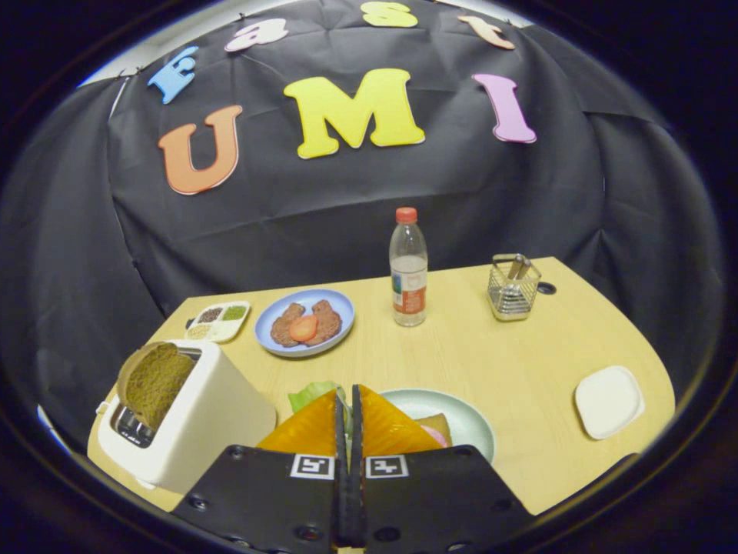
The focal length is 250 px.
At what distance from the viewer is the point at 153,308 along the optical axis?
70.4 cm

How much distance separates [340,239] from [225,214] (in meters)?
0.38

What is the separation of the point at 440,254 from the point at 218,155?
2.602 ft

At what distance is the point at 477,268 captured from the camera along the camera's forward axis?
63.0 cm

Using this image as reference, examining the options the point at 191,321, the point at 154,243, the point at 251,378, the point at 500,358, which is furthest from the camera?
the point at 154,243

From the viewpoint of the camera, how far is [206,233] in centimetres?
67.8

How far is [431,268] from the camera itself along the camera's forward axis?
775mm

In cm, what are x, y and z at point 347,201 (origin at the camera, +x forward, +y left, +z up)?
(67.9, 5.8, 24.6)

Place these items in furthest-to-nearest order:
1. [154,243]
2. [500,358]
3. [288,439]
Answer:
[154,243] → [500,358] → [288,439]

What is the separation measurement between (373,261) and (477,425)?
614 millimetres

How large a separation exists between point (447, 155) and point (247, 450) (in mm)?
774

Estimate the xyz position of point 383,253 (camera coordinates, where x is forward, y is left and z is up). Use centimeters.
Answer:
(75.4, -4.6, 8.2)

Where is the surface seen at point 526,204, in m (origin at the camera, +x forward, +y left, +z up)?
(0.667, -0.527, 0.278)

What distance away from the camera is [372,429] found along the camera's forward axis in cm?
9.0

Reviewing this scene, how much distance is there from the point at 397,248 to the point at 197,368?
33.6 centimetres

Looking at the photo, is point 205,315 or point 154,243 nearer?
point 205,315

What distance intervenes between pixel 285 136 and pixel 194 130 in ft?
1.14

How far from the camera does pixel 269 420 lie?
9.97 inches

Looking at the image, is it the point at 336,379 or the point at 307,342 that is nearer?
the point at 336,379

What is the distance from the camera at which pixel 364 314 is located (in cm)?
52.5

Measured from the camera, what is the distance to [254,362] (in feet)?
1.35

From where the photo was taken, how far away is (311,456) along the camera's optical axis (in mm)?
60
